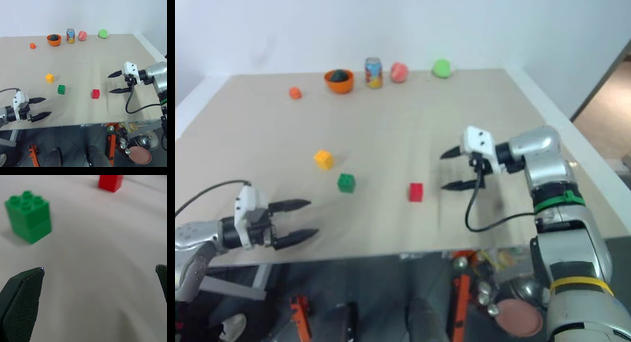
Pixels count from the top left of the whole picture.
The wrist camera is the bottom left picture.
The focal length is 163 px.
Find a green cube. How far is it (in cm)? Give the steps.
Pixel: (29, 220)
Opposite edges: (23, 192), (38, 240)
Apparent size = √((38 - 23)² + (240 - 192)²) = 50 px
Physical size ≈ 5.3 cm
Depth = focal length × physical size / apparent size = 163 × 5.3 / 50 = 17.3 cm
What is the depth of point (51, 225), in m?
0.193
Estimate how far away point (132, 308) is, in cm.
13.9
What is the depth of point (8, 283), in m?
0.074
